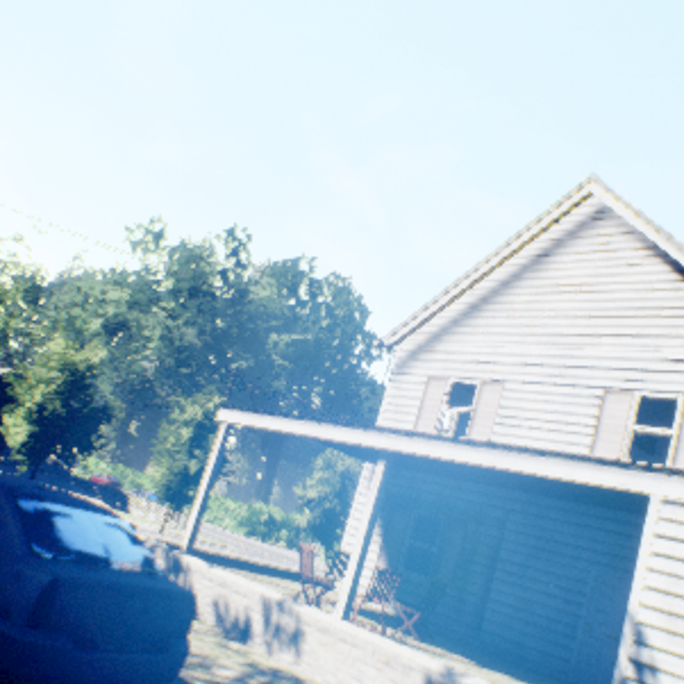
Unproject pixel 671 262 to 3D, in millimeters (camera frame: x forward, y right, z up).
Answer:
(15914, 7238, 1734)

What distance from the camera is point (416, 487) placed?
60.0 ft

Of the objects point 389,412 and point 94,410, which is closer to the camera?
point 389,412

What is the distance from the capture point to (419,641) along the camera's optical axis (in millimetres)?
13074

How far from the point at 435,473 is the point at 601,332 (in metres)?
5.16

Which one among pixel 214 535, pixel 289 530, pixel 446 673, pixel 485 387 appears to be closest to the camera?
pixel 446 673

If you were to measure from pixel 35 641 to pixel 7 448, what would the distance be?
53970mm

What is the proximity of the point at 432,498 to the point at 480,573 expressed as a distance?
234cm

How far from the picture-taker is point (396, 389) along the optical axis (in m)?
20.1

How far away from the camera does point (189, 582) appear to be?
1256 centimetres

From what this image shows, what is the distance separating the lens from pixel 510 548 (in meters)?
15.9

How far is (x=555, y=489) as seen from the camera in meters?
14.3

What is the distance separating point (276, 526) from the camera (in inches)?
2716

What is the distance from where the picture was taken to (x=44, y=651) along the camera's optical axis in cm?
527

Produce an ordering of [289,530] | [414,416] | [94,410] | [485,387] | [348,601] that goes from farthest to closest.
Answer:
1. [289,530]
2. [94,410]
3. [414,416]
4. [485,387]
5. [348,601]

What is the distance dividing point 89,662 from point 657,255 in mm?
14638

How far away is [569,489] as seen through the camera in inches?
542

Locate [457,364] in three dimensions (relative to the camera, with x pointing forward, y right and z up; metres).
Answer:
(18.94, 3.04, -0.61)

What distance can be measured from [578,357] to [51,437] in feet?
63.3

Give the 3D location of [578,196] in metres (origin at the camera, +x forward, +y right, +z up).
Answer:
(17.86, 5.78, 3.54)

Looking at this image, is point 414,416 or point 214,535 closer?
point 414,416

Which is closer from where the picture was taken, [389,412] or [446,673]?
[446,673]

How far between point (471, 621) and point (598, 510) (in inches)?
150
